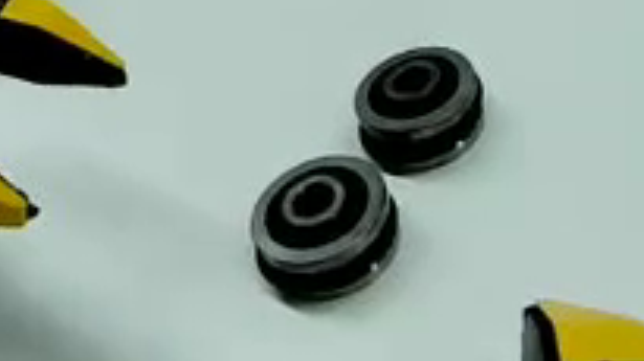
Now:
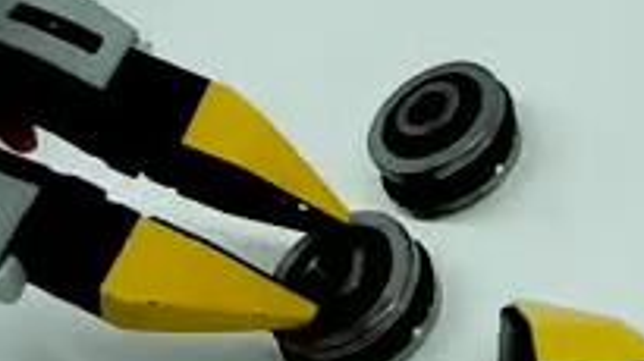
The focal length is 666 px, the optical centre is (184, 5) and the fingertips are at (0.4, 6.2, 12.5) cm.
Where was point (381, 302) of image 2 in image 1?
[352, 233]
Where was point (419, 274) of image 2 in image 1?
[387, 216]
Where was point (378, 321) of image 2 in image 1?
[345, 249]
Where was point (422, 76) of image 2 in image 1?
[409, 54]
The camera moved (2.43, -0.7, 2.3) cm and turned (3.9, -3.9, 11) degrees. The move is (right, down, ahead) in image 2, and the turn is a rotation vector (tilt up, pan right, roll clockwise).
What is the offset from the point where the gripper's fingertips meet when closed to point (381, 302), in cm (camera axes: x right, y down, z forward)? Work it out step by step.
Match in image 1: (352, 233)
Lens distortion: noticeable, but triangulation still works here
With the camera's turn undone = (352, 233) rotated by (-3.9, 3.9, -11) degrees = (453, 248)
Disparity in x = 453 - 381 = 72 px
Pixels from centre = 453 - 184 = 269 px
Depth = (focal length * move right - pixels from centre * move ahead) / disparity = (666 * 2.43 - 269 * 2.3) / 72 = (1618.38 - 618.7) / 72 = 999.68 / 72 = 13.9 cm
Right of the camera ~ 4.6 cm
Down from the camera ~ 6.9 cm
From the fingertips = (right, down, depth) - fingertips = (4.6, 6.9, 13.9) - (0.4, 6.2, 12.5) = (4.2, 0.7, 1.4) cm
Between the fingers? maybe
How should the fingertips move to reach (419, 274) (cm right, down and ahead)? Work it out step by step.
Match in image 1: (387, 216)
Lens distortion: noticeable, but triangulation still works here
With the camera's turn undone = (387, 216) rotated by (-3.9, 3.9, -11) degrees = (486, 223)
Disparity in x = 486 - 419 = 67 px
Pixels from centre = 486 - 184 = 302 px
Depth = (focal length * move right - pixels from centre * move ahead) / disparity = (666 * 2.43 - 302 * 2.3) / 67 = (1618.38 - 694.6) / 67 = 923.78 / 67 = 13.8 cm
Right of the camera ~ 5.4 cm
Down from the camera ~ 6.2 cm
From the fingertips = (right, down, depth) - fingertips = (5.4, 6.2, 13.8) - (0.4, 6.2, 12.5) = (5.0, 0.0, 1.3) cm
Between the fingers? no
